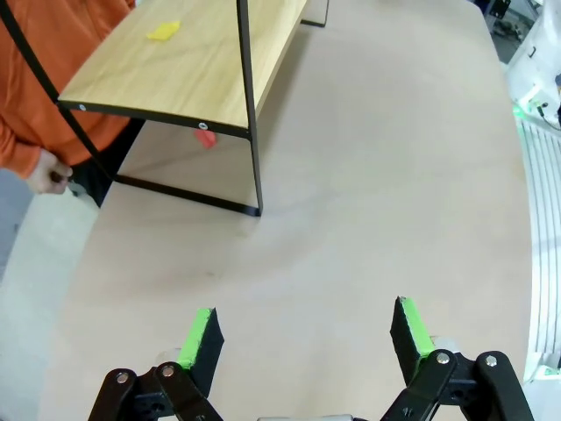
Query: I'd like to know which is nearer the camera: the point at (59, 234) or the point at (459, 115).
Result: the point at (459, 115)
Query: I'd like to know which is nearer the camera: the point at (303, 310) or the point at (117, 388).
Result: the point at (117, 388)
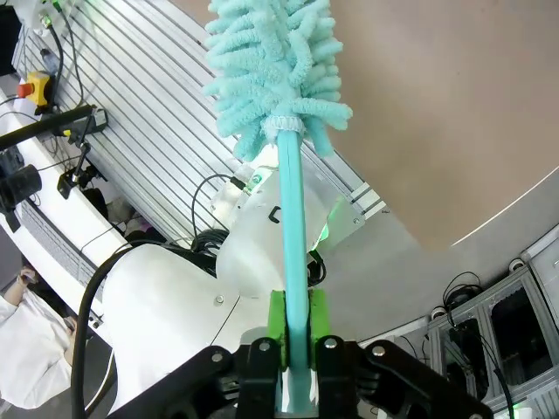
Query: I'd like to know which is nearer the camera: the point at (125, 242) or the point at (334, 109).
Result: the point at (334, 109)
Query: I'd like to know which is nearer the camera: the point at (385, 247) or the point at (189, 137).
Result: the point at (189, 137)
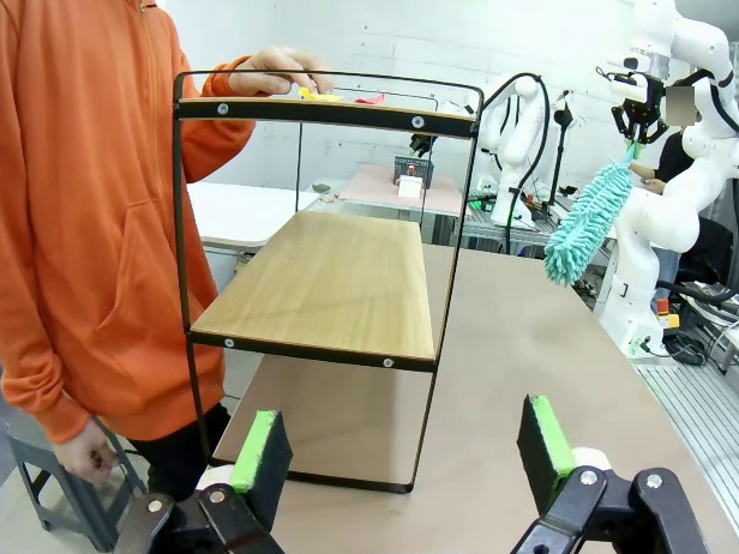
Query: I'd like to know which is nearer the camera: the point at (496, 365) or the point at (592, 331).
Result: the point at (496, 365)
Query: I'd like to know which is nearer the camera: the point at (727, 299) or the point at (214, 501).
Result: the point at (214, 501)
